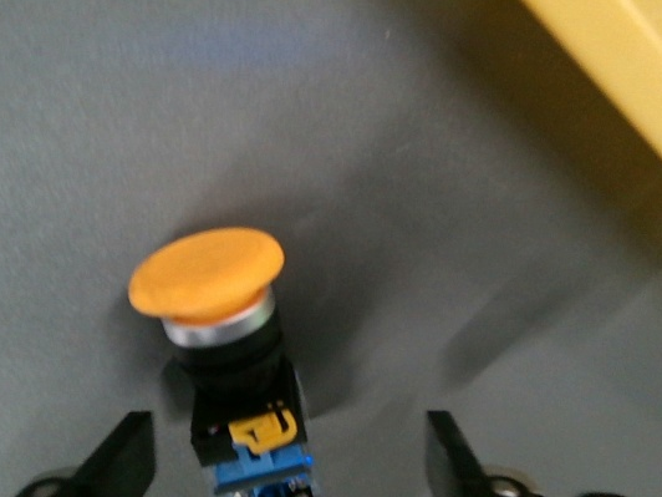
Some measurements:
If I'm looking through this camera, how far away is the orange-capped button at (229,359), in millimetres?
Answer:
120 mm
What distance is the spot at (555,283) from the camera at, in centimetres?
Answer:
16.4 cm
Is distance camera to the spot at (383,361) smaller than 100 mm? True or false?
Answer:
false
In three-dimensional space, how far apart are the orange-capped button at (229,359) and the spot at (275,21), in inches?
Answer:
3.4 in
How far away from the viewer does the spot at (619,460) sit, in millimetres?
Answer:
204 mm
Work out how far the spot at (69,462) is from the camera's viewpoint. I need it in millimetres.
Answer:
158 mm
